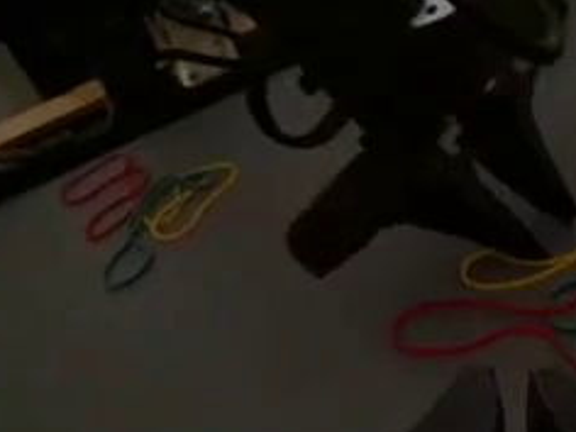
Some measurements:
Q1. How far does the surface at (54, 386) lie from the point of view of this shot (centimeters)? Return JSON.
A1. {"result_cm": 46.0}

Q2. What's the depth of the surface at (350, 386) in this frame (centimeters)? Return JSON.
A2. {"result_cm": 36.5}

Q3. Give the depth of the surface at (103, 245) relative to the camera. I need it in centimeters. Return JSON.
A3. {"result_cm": 56.1}

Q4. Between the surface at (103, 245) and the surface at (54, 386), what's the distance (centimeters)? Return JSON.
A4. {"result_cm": 12.5}

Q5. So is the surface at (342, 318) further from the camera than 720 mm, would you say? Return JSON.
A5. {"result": false}

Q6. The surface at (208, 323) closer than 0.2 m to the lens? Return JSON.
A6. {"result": false}

